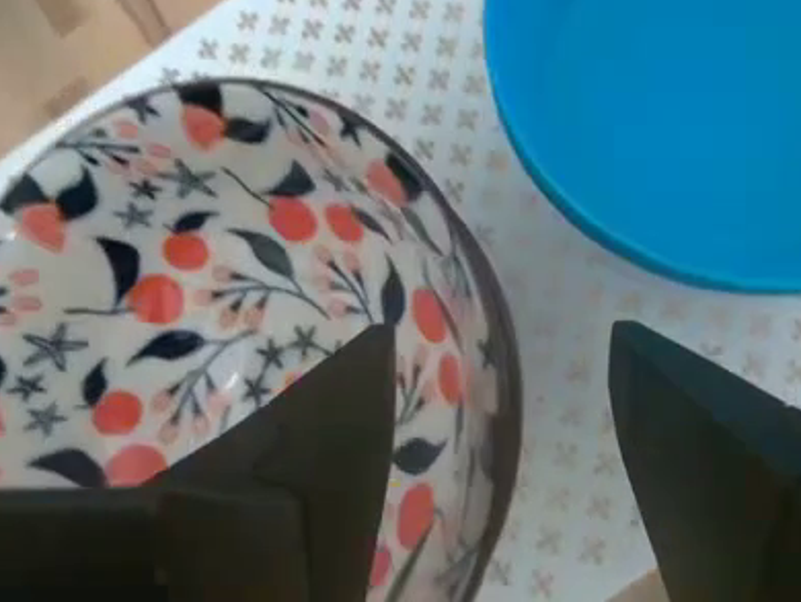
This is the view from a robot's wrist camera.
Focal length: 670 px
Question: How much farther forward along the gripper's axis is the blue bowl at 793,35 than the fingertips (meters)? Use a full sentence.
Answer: The forward offset of the blue bowl at 793,35 from the gripper's fingertips along the gripper's axis is 0.071 meters.

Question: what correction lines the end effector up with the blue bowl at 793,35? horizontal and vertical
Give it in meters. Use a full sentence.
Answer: To center the blue bowl at 793,35 on the tool axis, the gripper moves 0.074 meters to the right and 0.045 meters up.

